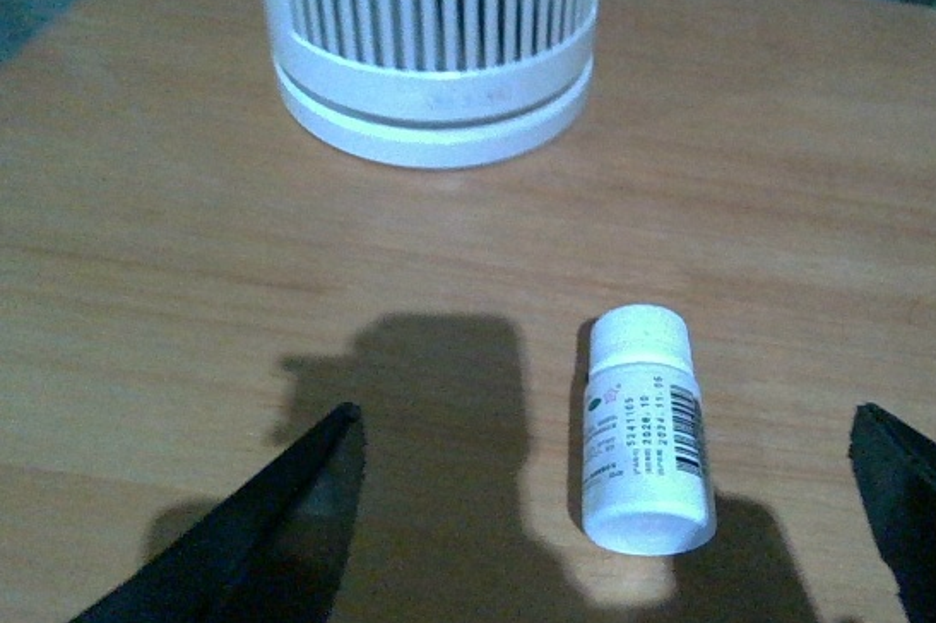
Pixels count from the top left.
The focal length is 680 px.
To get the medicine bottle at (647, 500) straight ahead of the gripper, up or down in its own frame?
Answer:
It's down.
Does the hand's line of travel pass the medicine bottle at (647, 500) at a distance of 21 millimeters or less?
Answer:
No
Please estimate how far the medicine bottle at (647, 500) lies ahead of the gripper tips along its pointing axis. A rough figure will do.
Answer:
The medicine bottle at (647, 500): 1 inch.
